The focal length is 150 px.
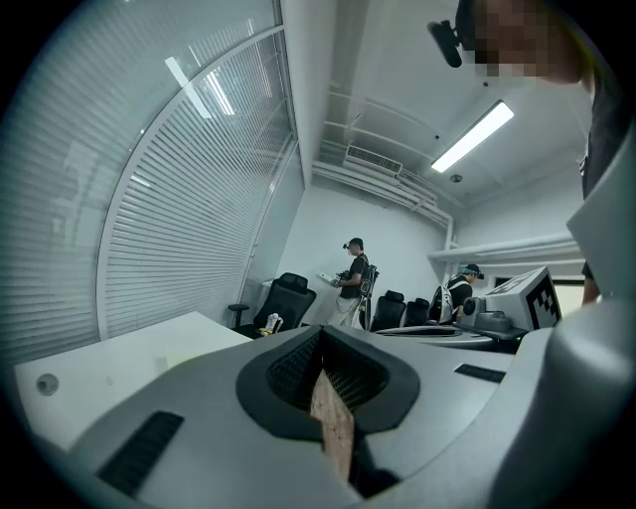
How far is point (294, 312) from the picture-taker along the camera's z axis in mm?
1445

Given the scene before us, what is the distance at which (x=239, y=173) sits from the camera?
78.5 cm

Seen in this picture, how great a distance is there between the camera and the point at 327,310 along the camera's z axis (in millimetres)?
2490

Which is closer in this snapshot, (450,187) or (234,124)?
(234,124)

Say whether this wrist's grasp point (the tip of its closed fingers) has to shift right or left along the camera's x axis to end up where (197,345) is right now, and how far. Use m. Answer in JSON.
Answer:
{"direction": "left", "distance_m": 0.473}

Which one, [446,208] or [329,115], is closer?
[329,115]

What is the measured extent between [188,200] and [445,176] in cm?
335.2

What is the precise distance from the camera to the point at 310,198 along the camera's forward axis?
261.8 centimetres

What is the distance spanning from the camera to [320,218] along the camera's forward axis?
259.9 cm

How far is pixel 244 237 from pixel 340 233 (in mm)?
1809

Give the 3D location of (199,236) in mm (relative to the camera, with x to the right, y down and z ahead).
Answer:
(-609, -86, 639)

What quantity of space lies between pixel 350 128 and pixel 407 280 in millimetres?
2783

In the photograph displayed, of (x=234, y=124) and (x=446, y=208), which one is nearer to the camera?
(x=234, y=124)

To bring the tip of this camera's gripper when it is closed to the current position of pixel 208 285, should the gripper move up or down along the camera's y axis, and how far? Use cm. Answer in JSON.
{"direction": "down", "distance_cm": 15.4}

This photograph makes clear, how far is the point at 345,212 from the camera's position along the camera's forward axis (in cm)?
268.5

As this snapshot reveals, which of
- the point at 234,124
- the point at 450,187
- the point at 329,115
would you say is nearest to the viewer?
the point at 234,124

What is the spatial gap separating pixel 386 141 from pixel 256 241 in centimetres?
248.5

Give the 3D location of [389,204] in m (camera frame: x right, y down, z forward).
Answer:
(1.416, -0.991, 2.794)

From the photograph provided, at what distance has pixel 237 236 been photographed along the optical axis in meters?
1.000

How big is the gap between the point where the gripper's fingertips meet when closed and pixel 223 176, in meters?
0.879

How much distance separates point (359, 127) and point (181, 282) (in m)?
2.830

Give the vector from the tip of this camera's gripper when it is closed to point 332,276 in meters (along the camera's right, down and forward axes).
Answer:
(0.219, 0.355, 2.422)

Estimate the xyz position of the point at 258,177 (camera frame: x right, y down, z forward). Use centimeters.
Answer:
(-45.0, -56.7, 100.6)

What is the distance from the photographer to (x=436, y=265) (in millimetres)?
2726

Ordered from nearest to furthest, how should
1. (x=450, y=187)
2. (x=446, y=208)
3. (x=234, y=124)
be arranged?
(x=234, y=124) < (x=450, y=187) < (x=446, y=208)

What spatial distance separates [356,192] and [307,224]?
117.1 cm

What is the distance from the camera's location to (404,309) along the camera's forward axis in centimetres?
256.8
